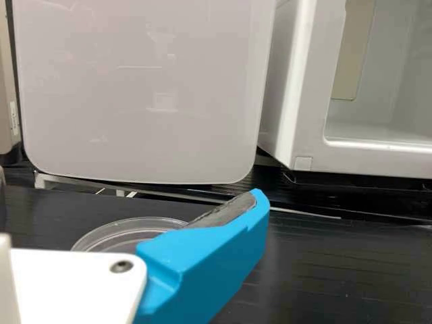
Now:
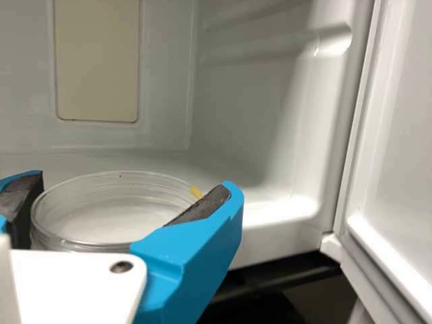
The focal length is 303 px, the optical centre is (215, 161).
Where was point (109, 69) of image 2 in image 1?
[342, 62]
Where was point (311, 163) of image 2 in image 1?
out of view
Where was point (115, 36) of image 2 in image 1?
[351, 39]
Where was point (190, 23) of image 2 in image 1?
[405, 27]
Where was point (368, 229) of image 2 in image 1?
out of view
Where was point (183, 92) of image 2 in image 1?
[392, 79]
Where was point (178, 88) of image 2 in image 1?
[389, 76]
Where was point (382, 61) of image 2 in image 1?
out of view
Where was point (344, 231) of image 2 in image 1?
out of view
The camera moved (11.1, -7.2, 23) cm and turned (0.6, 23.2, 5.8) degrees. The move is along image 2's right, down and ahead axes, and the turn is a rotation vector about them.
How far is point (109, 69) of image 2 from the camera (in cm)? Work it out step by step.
Same point in image 1: (342, 62)
Lens distortion: small
Corrected for the turn = (342, 62) rotated by (-0.6, -23.2, -5.8) degrees = (203, 67)
Shift in x = 203 − 109 = 94 px
Pixels from centre = 203 − 215 = -12 px
Depth = (focal length × move right − pixels from centre × move ahead) ÷ shift = (303 × 11.1 − (-12) × 23) ÷ 94 = (3363.3 − (-276)) ÷ 94 = 3639.3 ÷ 94 = 38.7 cm
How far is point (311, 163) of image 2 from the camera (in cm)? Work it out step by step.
Same point in image 1: out of view, so can't triangulate
Depth by eye ≈ 25.4 cm
